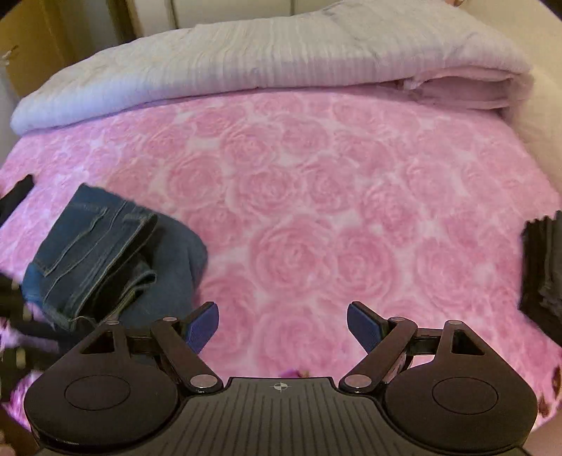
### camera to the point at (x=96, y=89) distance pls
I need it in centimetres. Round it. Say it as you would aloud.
fifty-four centimetres

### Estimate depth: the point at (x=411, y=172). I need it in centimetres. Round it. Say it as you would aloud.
forty-two centimetres

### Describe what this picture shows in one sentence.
A bed with a pink rose-patterned sheet has a rolled-up pale quilt along its far side and dark folded fabric on the left, with black gripper parts in the foreground.

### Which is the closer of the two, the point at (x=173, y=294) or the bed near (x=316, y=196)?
the point at (x=173, y=294)

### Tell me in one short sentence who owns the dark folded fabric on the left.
The photo doesn't show who owns it.

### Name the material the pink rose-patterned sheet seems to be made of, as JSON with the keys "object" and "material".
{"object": "pink rose-patterned sheet", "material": "fabric"}

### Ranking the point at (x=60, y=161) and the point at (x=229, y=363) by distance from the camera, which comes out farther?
the point at (x=60, y=161)

